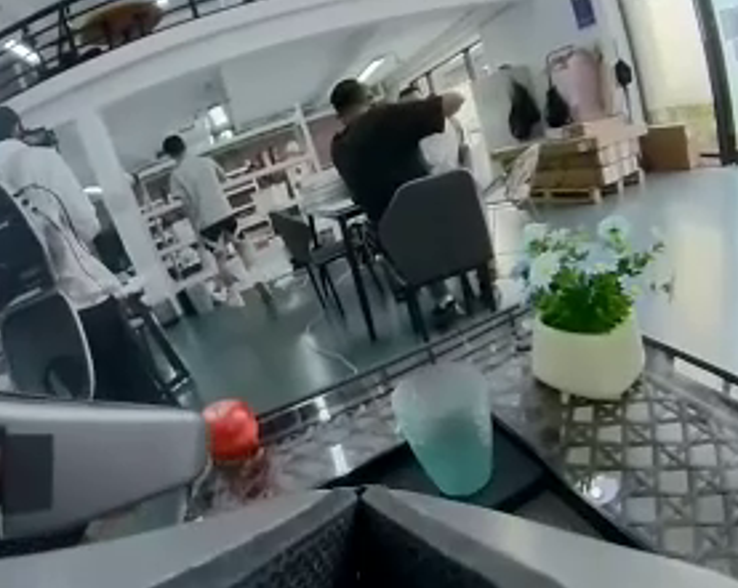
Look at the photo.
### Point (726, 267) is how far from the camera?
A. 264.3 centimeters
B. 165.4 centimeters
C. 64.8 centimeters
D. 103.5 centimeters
B

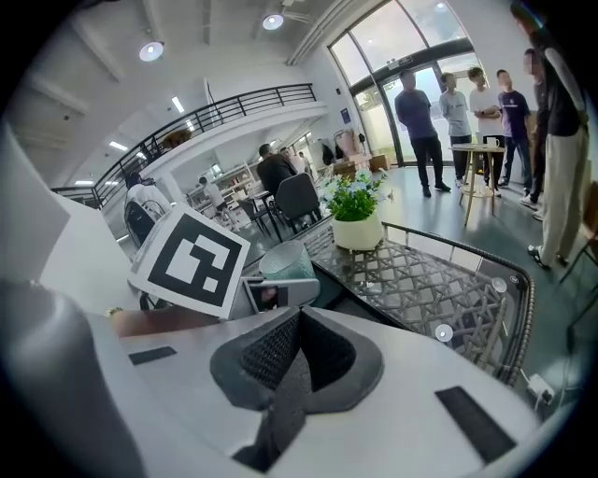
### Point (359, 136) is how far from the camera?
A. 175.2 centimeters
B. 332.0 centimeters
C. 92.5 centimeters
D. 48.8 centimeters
B

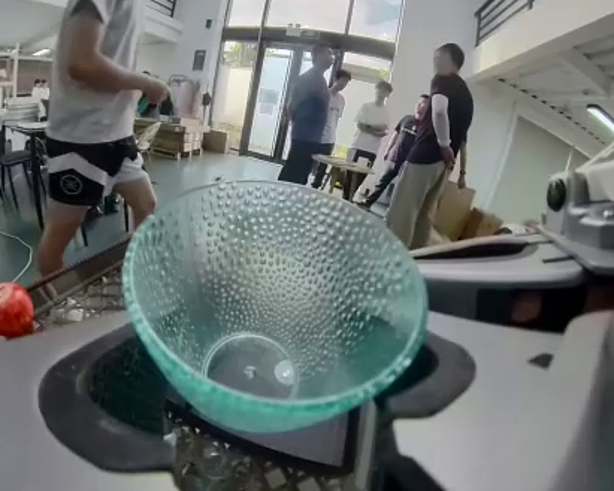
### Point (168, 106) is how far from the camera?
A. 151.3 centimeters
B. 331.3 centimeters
B

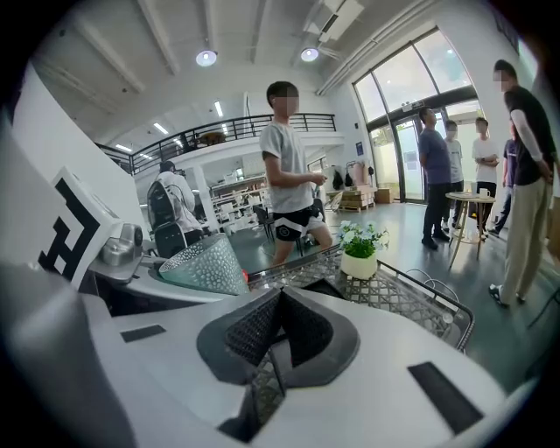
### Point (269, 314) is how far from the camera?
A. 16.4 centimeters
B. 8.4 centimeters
B

